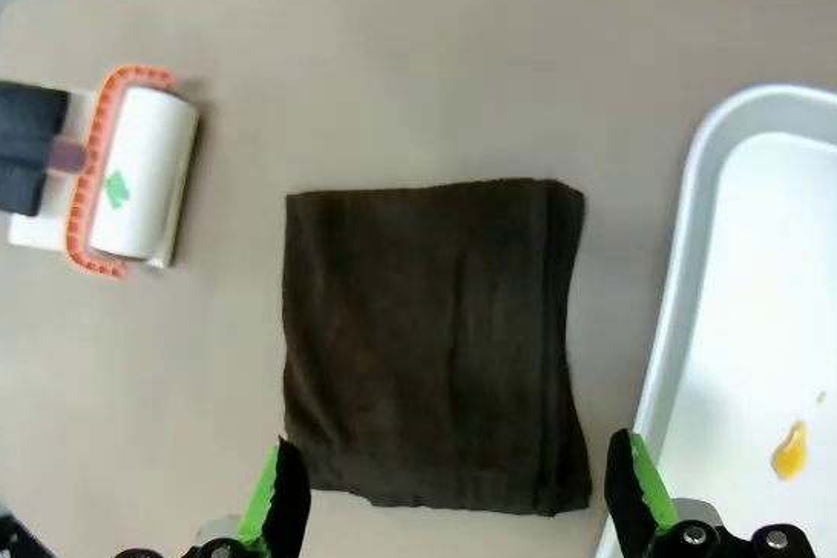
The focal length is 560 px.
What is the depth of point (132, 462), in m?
0.37
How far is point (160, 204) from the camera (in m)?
0.32
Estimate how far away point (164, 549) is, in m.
0.36
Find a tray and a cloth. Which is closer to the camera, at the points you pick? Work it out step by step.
Tray: at (802, 290), depth ≈ 21.5 cm
Cloth: at (426, 344), depth ≈ 27.2 cm
Depths: 21.5 < 27.2
Closer: tray
